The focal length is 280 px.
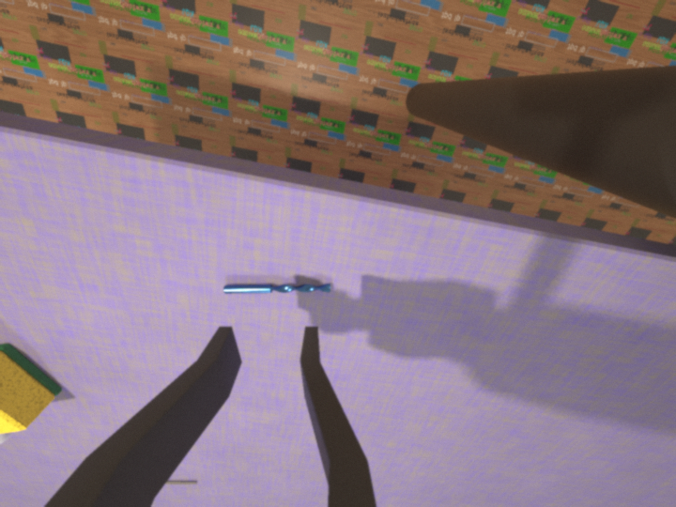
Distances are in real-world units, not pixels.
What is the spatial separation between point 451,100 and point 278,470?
59.8 cm

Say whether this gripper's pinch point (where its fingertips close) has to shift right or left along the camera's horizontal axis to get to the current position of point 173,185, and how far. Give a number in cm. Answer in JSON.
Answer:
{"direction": "left", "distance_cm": 5.5}

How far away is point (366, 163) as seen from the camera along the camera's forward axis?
3.145 ft

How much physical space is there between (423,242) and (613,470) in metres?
0.346

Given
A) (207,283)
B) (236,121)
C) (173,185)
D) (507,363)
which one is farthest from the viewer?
(236,121)

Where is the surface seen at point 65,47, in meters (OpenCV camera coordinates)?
(-0.781, -0.590, 0.813)

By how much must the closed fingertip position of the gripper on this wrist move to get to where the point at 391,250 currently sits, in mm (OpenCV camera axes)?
(61, -44, 34)

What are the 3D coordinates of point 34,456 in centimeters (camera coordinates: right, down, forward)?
(-31.8, 21.3, 29.7)

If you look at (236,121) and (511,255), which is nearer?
(511,255)

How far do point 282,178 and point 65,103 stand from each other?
46.54 inches

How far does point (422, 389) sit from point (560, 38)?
41.08 inches

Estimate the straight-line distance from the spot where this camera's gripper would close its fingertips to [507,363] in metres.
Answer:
0.180

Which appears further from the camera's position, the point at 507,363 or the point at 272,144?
the point at 272,144

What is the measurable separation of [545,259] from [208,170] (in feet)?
0.632

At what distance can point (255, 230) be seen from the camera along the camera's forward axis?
0.524ft

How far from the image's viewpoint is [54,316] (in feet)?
0.643

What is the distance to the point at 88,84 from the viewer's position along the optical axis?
2.817 feet

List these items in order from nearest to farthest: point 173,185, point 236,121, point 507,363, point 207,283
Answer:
point 173,185, point 207,283, point 507,363, point 236,121

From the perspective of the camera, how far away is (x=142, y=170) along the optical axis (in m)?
0.144

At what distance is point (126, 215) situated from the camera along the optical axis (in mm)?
157

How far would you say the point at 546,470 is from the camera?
0.951ft

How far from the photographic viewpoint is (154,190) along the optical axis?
149 millimetres

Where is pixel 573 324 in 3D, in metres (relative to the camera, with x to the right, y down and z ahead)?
(0.157, 0.047, 0.190)

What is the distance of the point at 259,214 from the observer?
0.155 meters

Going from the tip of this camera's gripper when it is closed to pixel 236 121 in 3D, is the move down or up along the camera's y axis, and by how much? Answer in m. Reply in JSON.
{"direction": "up", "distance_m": 0.461}

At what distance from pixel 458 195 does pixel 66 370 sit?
105.6cm

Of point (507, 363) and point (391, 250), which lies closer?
point (391, 250)
